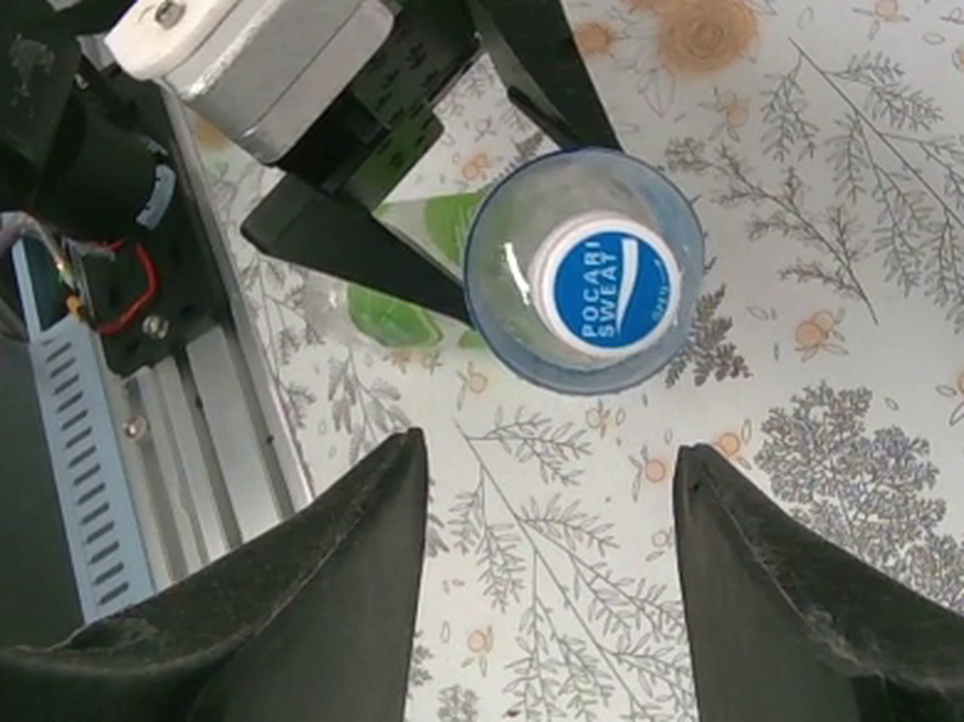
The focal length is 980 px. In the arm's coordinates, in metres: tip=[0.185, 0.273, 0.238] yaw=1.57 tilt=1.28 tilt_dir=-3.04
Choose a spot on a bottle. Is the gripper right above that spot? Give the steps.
Bottle: pixel (587, 243)
Where the gripper would land: (771, 623)
Error right in the image ≈ -0.004 m
Error up in the image ≈ 0.055 m
Image right, in the arm's axes = (cos(yaw), sin(yaw)) = (cos(1.57), sin(1.57)) = (0.001, 1.000)
Image up, in the arm's axes = (-sin(yaw), cos(yaw)) = (-1.000, 0.001)
Move = error right × image right + error up × image up = -0.004 × (0.001, 1.000) + 0.055 × (-1.000, 0.001) = (-0.055, -0.004) m
New position = tip + move = (0.185, 0.273) + (-0.055, -0.004) = (0.130, 0.269) m
Distance to move = √((-0.055)² + (-0.004)²) = 0.055 m
Lined up (within 0.02 m)? 0.055 ≥ 0.02, so no
